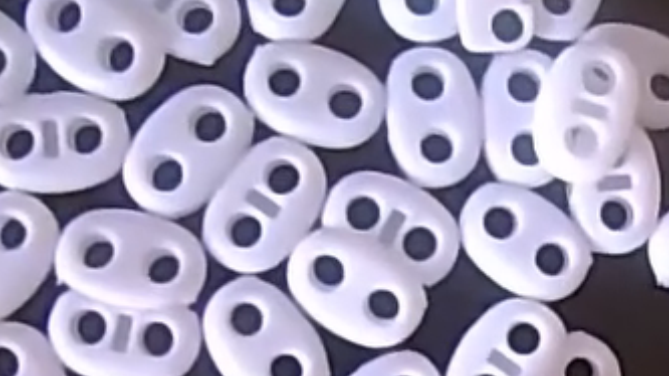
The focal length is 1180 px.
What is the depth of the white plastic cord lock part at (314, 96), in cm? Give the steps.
Endpoints: (245, 68), (382, 121)
Actual size ≈ 2.3 cm
Size in pixels = √((382 - 245)² + (121 - 68)²) = 147 px
Depth = focal length × actual size / size in pixels = 1180 × 2.3 / 147 = 18.5 cm
